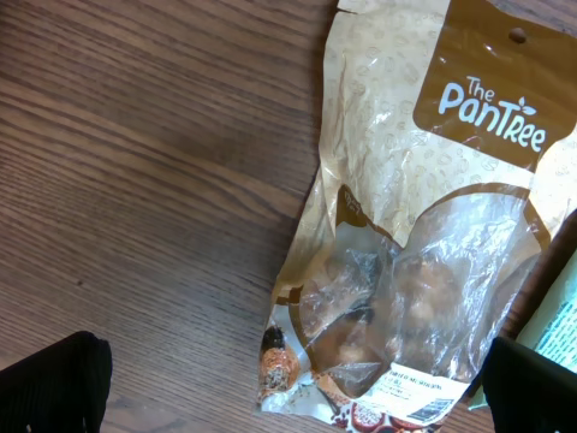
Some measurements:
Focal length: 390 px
* **pixel <432, 193> depth (from camera):** 6.6 inches
* **distance from pixel <417, 144> to pixel <83, 118>:** 6.7 inches
* **closer one (pixel <417, 144>, pixel <83, 118>):** pixel <417, 144>
